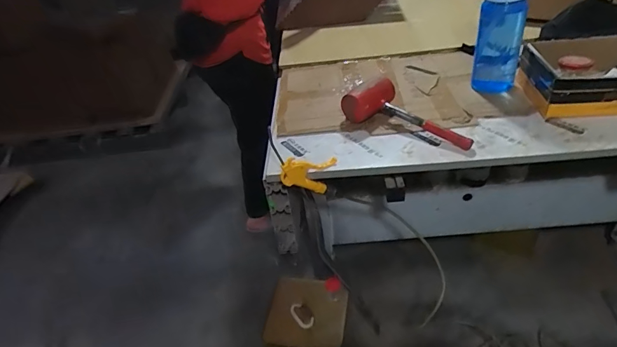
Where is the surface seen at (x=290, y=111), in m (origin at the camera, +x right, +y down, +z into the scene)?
(-0.051, -0.174, 1.163)

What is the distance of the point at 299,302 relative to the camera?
1345 mm

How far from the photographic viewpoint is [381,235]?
4.840 feet

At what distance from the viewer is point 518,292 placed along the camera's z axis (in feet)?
5.488

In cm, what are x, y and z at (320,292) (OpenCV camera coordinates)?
(3.9, 39.3, 136.2)

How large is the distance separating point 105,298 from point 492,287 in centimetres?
182.8

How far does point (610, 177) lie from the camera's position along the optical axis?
1.309 metres

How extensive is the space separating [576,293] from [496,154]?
109.6 cm

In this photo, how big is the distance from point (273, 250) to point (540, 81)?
1.411 meters

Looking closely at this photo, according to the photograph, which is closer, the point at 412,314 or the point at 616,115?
the point at 616,115

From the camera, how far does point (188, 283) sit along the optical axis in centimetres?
204.6

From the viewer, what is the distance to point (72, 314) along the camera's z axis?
79.75 inches

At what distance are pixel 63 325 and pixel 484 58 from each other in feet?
7.013

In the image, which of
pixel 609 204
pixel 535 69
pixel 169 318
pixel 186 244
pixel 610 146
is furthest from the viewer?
pixel 186 244

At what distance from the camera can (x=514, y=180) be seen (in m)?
1.330

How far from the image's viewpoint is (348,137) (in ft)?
3.271

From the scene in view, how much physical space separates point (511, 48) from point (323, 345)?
0.958 meters

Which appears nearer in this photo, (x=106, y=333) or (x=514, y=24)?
(x=514, y=24)

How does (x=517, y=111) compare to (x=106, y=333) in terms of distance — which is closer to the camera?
(x=517, y=111)

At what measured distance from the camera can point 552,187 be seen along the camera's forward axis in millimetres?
1341

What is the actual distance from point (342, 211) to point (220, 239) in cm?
102.7

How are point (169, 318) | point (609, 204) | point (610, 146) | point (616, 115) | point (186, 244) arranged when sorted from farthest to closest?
1. point (186, 244)
2. point (169, 318)
3. point (609, 204)
4. point (616, 115)
5. point (610, 146)

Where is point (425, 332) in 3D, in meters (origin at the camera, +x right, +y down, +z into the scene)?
(0.442, 0.601, 1.565)
